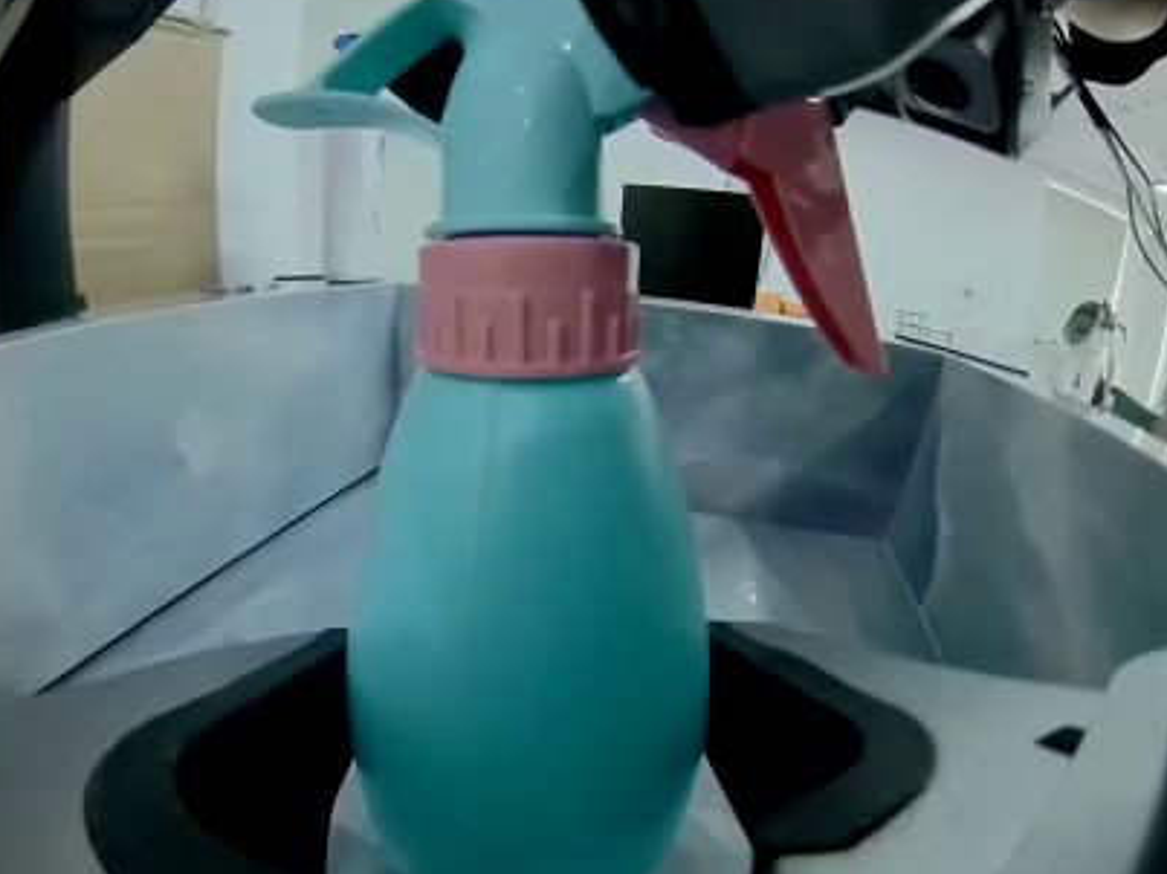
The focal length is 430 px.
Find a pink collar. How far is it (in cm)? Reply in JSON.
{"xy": [525, 308], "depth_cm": 6.7}
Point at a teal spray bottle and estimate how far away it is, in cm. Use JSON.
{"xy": [525, 661], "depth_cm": 6.7}
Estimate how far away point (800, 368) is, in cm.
22.9
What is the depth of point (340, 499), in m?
0.284
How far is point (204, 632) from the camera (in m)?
0.166
